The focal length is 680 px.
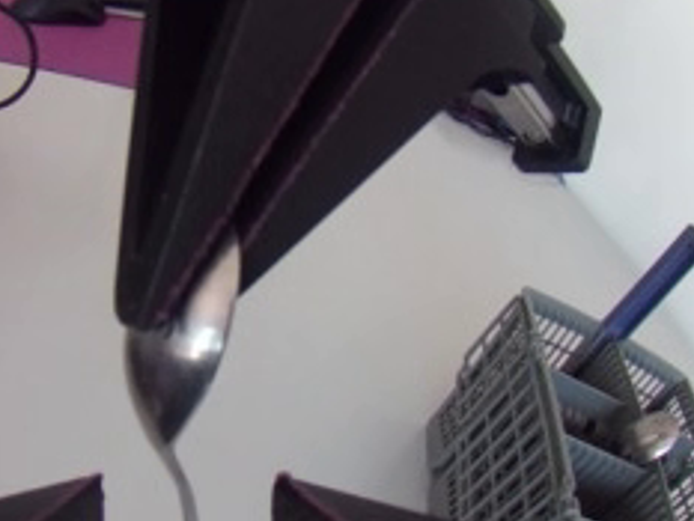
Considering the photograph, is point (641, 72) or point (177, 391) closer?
point (177, 391)

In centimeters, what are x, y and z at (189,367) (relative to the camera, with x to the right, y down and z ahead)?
(-2.2, 1.5, 9.3)

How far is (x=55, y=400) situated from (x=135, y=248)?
0.266 metres

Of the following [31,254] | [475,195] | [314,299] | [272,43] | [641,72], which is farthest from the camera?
[641,72]

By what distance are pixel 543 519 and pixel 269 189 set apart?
22.5 centimetres

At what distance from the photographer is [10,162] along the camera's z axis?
0.465 meters

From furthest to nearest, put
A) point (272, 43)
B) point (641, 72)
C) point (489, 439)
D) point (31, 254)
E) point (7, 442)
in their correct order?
point (641, 72) → point (31, 254) → point (489, 439) → point (7, 442) → point (272, 43)

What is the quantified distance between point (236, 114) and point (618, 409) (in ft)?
1.113

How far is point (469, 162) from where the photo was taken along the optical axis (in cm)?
94.6

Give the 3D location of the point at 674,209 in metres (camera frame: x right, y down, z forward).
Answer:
(0.480, -0.079, 0.903)

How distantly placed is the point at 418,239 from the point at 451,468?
31.6 cm

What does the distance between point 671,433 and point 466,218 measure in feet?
1.552

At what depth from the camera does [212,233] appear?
0.300ft

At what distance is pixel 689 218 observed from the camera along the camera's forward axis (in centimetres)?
87.7

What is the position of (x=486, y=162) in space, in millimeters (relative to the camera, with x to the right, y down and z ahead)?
(212, -146, 994)

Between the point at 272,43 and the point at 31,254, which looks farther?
the point at 31,254

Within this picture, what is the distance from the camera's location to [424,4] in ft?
0.335

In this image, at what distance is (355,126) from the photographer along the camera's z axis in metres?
0.101

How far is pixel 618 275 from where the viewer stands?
0.882 meters

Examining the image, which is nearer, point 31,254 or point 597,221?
point 31,254

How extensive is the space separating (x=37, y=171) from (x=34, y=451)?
26.0 cm

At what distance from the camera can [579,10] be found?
1131 millimetres

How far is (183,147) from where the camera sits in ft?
0.289
